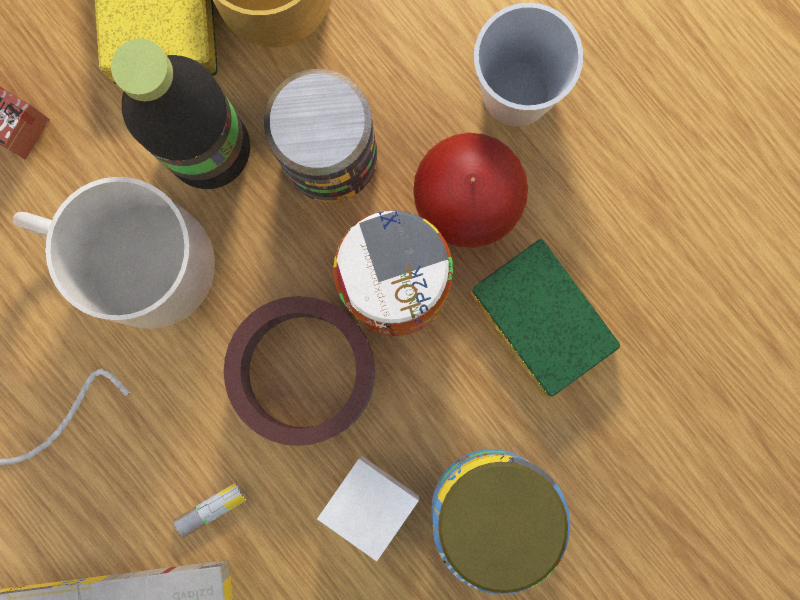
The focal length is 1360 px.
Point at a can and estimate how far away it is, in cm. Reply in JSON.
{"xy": [322, 134], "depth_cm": 82.7}
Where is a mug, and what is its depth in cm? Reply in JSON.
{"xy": [126, 253], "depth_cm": 94.2}
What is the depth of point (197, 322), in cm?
94.2
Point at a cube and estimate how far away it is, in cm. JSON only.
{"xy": [369, 508], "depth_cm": 88.4}
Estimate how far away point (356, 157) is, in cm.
82.9
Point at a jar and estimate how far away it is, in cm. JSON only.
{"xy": [393, 272], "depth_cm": 82.2}
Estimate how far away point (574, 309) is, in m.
0.907
